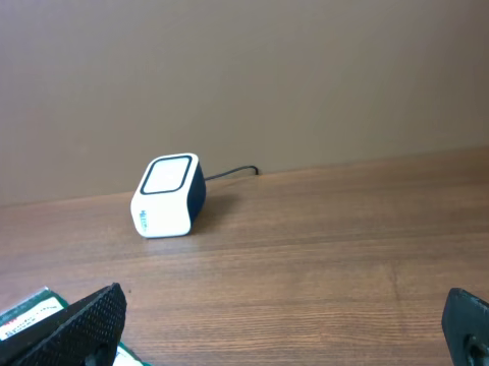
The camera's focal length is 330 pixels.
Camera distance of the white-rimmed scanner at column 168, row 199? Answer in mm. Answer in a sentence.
In camera coordinates, the white-rimmed scanner at column 168, row 199 has a depth of 475 mm.
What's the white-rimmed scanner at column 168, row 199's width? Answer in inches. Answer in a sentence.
The white-rimmed scanner at column 168, row 199 is approximately 4.2 in in width.
